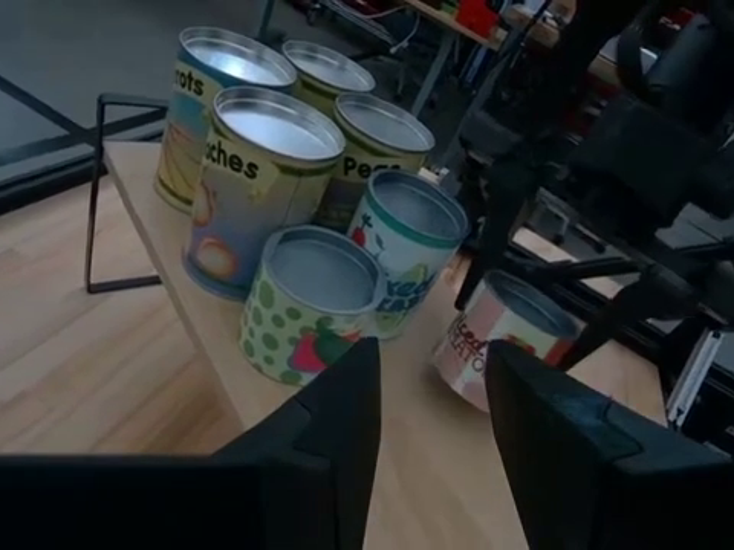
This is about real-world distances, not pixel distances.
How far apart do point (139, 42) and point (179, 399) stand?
2.95 metres

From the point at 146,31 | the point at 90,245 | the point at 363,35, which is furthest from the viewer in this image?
the point at 363,35

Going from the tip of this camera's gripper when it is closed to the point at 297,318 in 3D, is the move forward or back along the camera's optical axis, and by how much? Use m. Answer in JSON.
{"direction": "forward", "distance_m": 0.118}

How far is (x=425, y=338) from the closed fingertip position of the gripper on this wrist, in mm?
223

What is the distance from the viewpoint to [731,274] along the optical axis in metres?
0.23

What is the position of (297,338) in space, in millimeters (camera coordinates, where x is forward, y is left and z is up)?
(234, 32, -30)

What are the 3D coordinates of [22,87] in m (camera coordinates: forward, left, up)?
(2.067, 1.388, 0.756)

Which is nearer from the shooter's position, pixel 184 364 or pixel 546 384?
pixel 546 384

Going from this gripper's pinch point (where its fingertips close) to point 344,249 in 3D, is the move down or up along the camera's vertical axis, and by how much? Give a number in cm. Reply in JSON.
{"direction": "up", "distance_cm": 3.4}

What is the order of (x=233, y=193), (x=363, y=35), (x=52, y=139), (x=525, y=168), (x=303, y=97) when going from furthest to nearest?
(x=363, y=35)
(x=52, y=139)
(x=303, y=97)
(x=525, y=168)
(x=233, y=193)

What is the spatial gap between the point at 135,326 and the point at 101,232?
12.0cm

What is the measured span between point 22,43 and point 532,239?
2542mm

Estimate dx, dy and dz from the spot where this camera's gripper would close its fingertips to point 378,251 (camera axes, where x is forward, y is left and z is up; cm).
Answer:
(15.6, 1.0, 3.3)

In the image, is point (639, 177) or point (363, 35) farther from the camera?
point (363, 35)

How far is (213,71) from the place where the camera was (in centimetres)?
26.6

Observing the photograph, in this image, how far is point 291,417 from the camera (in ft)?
0.23

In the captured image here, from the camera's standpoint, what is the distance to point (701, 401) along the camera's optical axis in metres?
0.70

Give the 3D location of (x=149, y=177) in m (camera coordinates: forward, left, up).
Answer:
(0.337, 0.144, 0.065)

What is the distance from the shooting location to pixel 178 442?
1.193 ft

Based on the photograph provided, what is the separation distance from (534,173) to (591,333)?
3.67 inches

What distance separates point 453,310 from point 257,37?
345.9 centimetres

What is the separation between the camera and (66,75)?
2261 mm

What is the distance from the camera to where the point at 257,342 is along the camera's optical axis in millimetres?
246

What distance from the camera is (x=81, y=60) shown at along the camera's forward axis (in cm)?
240.1

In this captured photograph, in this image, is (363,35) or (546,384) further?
(363,35)

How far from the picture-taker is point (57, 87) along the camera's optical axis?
2.16m

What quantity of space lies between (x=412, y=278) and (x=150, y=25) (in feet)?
10.93
